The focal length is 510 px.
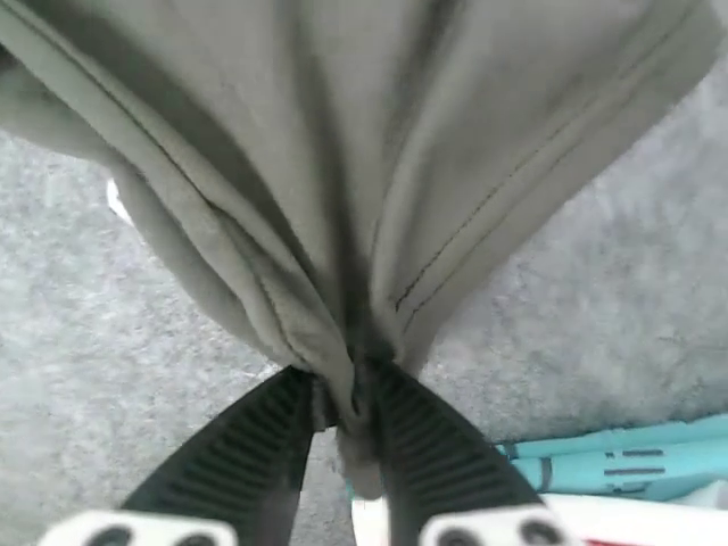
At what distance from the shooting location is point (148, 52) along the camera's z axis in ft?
0.414

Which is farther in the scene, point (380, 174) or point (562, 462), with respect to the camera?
point (562, 462)

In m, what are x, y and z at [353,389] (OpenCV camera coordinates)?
(-0.005, 0.028, 0.124)

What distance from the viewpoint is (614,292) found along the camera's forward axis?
0.167 meters

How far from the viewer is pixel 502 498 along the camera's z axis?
3.22 inches

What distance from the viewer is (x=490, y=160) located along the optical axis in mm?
138

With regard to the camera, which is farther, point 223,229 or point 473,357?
point 473,357

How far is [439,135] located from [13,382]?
155mm

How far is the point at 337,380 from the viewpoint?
12.3cm

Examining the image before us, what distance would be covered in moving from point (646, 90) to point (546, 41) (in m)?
0.030

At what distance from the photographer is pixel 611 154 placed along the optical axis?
5.47 inches

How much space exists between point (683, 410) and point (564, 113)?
122 millimetres

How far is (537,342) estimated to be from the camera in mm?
172

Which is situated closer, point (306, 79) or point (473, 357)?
point (306, 79)

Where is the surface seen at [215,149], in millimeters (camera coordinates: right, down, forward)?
(-41, -32, 131)

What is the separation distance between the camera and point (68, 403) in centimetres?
16.8

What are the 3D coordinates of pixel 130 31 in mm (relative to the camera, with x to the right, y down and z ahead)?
(-59, -58, 124)

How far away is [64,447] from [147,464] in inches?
1.07

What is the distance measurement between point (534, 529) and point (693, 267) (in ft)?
0.419

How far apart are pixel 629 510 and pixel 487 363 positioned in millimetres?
63

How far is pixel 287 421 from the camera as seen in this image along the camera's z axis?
0.101 m
